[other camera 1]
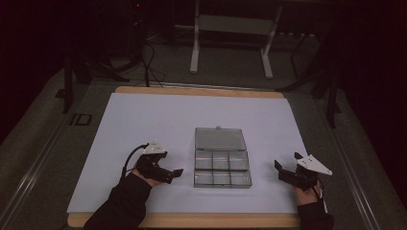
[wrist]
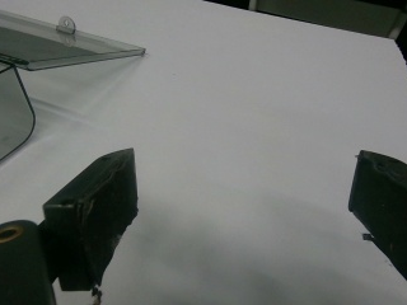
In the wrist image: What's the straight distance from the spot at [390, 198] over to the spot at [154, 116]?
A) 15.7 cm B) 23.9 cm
A
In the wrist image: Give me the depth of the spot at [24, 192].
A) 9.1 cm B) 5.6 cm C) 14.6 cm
C
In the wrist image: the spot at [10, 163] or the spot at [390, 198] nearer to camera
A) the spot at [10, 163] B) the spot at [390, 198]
B
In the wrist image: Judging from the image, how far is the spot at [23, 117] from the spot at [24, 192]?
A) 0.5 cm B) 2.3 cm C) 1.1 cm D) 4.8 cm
D
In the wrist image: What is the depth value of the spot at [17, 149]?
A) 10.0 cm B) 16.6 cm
B
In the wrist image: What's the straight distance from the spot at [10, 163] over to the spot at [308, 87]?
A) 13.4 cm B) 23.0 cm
B
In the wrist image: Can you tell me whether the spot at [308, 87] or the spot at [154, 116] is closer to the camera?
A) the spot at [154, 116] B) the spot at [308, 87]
A
